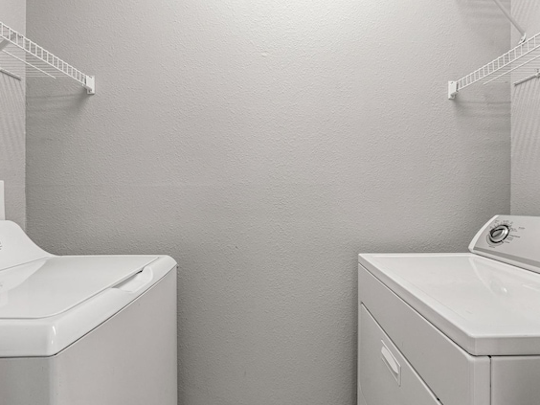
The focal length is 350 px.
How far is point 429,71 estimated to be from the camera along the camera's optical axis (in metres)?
1.36

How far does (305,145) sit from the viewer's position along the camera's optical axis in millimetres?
1360

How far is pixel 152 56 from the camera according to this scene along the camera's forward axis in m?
1.37

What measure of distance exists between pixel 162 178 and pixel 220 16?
666 millimetres

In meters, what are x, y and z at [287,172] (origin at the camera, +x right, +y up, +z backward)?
(0.07, 0.12, -1.36)

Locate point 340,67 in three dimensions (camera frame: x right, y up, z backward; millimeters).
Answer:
(276, 528, -1357)

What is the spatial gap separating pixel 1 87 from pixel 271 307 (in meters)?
1.24

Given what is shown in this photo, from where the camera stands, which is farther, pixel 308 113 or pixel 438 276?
pixel 308 113

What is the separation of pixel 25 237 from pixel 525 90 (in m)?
1.85

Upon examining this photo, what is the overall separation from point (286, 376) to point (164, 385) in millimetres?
483

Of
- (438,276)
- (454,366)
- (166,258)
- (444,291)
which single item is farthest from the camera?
(166,258)

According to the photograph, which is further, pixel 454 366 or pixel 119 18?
pixel 119 18

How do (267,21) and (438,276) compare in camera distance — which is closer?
(438,276)

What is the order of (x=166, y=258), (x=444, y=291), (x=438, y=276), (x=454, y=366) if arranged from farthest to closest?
(x=166, y=258), (x=438, y=276), (x=444, y=291), (x=454, y=366)

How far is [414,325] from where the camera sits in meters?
0.70

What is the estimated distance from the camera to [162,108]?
1.37 m

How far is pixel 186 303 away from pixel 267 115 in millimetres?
793

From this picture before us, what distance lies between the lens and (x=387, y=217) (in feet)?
4.47

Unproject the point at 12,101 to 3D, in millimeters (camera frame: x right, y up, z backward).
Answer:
(-934, 366, -1303)

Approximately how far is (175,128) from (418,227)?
1.03 m

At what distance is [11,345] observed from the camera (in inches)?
20.8

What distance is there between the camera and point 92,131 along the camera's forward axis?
1374mm

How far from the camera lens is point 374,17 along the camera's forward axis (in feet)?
4.46
